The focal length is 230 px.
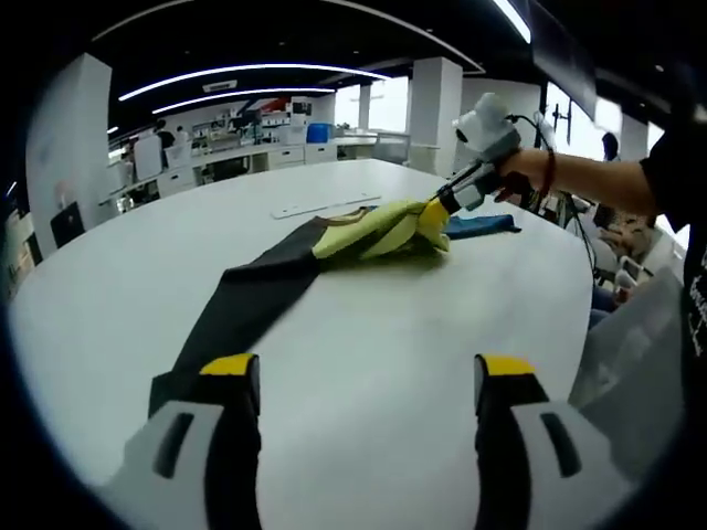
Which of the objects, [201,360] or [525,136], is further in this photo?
[525,136]

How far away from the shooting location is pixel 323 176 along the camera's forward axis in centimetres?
84.2

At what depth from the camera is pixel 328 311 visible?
0.263 metres

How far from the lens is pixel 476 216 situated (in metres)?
0.556

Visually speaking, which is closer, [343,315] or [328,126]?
[343,315]

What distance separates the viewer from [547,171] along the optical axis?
0.666ft

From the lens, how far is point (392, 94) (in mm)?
4898

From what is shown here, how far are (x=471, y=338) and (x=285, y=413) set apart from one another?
0.666ft

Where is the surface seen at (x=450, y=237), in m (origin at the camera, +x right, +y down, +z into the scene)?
(0.168, -0.044, 0.432)

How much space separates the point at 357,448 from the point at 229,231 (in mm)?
456

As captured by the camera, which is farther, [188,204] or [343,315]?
[188,204]

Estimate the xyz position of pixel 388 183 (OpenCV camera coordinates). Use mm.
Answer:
(85, -265, 777)

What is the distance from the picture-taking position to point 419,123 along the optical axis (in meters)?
4.059

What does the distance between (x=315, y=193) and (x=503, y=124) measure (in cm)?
53.0

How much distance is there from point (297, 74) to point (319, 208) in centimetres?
669.7

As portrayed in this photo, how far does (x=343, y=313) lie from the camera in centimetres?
26.3

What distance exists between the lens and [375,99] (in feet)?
17.651

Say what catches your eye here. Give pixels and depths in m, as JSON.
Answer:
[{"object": "white table", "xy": [442, 320], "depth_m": 0.255}, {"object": "garment", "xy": [320, 260], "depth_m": 0.344}]
